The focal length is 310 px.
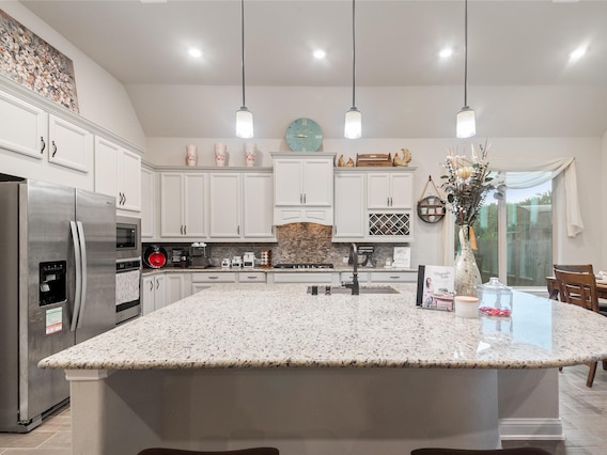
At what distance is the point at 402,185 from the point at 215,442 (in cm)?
380

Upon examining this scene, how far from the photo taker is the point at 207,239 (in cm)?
451

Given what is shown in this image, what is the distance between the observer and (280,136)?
15.2 feet

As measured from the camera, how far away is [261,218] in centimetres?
447

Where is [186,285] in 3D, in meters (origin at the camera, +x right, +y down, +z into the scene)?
(-1.57, 0.79, 4.22)

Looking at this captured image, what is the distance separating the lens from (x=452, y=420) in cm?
129

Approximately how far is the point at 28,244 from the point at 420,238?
437cm

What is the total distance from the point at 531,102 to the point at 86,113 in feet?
18.6

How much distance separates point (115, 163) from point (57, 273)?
1.45 m

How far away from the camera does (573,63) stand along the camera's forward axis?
11.7 feet

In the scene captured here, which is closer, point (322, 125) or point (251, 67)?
point (251, 67)

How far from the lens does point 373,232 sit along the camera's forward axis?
437 cm

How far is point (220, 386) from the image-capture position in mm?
1334

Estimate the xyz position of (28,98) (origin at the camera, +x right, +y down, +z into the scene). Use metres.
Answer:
(-2.02, -0.95, 2.34)

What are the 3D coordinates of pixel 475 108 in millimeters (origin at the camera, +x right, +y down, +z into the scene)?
(2409, -1671, 4195)

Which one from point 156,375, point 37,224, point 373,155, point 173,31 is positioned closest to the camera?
point 156,375

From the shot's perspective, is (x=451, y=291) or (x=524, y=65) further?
(x=524, y=65)

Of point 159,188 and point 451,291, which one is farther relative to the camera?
point 159,188

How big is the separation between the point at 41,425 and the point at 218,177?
3.14 metres

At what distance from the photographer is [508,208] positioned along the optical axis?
4673mm

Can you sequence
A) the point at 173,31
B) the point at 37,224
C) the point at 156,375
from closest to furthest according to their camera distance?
the point at 156,375 → the point at 37,224 → the point at 173,31

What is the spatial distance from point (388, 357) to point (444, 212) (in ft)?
13.0

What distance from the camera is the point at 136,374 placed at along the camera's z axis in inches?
49.7
